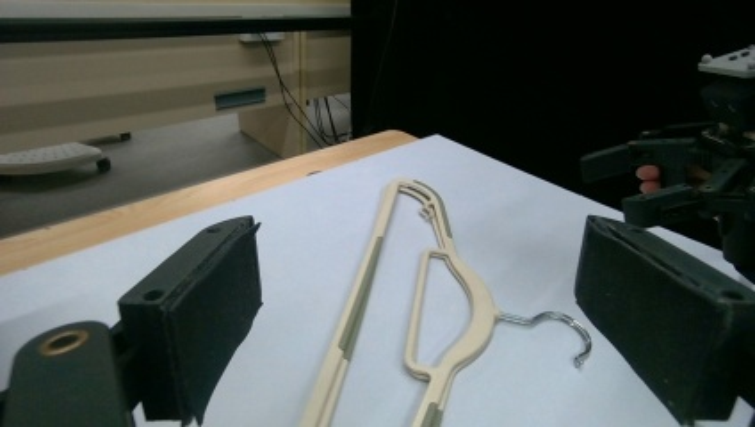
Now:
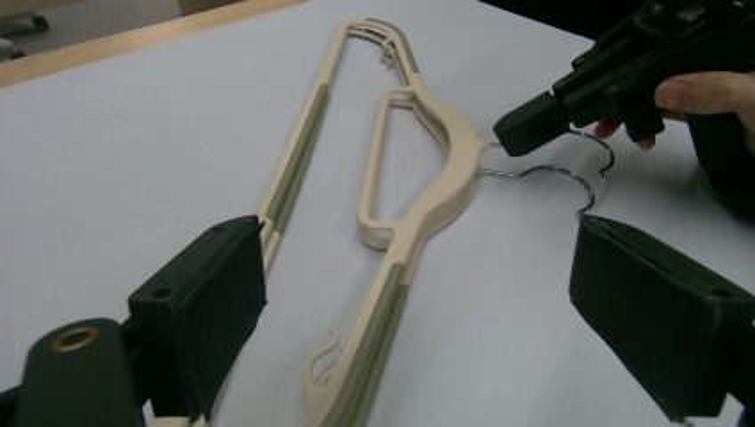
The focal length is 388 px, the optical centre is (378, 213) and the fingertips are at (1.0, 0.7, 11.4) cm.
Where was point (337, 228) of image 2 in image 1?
[389, 359]
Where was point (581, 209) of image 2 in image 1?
[578, 354]
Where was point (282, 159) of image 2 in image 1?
[348, 299]
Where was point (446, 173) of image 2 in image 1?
[471, 325]
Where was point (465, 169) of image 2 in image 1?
[485, 330]
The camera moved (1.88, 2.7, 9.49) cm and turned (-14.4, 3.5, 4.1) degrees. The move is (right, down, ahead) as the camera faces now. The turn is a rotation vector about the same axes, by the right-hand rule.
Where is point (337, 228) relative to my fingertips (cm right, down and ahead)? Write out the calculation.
In image 1: (389, 359)
Lens distortion: small
Corrected for the turn = (389, 359) rotated by (14.4, -3.5, -4.1) degrees = (372, 255)
Parallax in x = 372 - 337 = 35 px
Pixels from centre = 372 - 378 = -6 px
Depth = (focal length * move right - pixels from centre * move ahead) / parallax = (388 * 1.88 - (-6) * 9.49) / 35 = (729.44 - (-56.94)) / 35 = 786.38 / 35 = 22.5 cm
Right of the camera = (x - centre x) * depth / focal length = (337 - 378) * 22.5 / 388 = -2.4 cm
Down from the camera = (y - centre y) * depth / focal length = (228 - 213) * 22.5 / 388 = 0.9 cm
From the fingertips = (right, down, depth) - fingertips = (-2.4, 0.9, 22.5) - (1.0, 0.7, 11.4) = (-3.4, 0.2, 11.1) cm
Between the fingers? no
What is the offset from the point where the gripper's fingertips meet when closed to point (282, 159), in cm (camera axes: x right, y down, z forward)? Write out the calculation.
In image 1: (348, 299)
Lens distortion: small
Corrected for the turn = (348, 299) rotated by (14.4, -3.5, -4.1) degrees = (328, 203)
Parallax in x = 328 - 282 = 46 px
Pixels from centre = 328 - 378 = -50 px
Depth = (focal length * move right - pixels from centre * move ahead) / parallax = (388 * 1.88 - (-50) * 9.49) / 46 = (729.44 - (-474.5)) / 46 = 1203.94 / 46 = 26.2 cm
Right of the camera = (x - centre x) * depth / focal length = (282 - 378) * 26.2 / 388 = -6.5 cm
Down from the camera = (y - centre y) * depth / focal length = (159 - 213) * 26.2 / 388 = -3.6 cm
From the fingertips = (right, down, depth) - fingertips = (-6.5, -3.6, 26.2) - (1.0, 0.7, 11.4) = (-7.5, -4.3, 14.8) cm
Between the fingers? no
